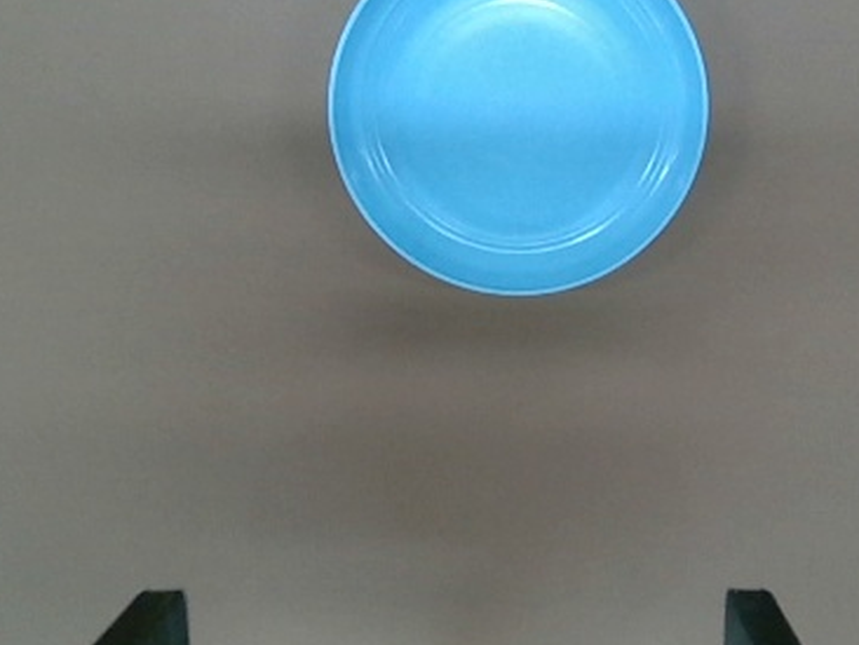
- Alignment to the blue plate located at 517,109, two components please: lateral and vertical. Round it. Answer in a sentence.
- Before approaching the blue plate located at 517,109, the arm must first move 1cm to the right and 12cm up.
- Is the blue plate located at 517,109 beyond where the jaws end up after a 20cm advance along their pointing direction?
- Yes
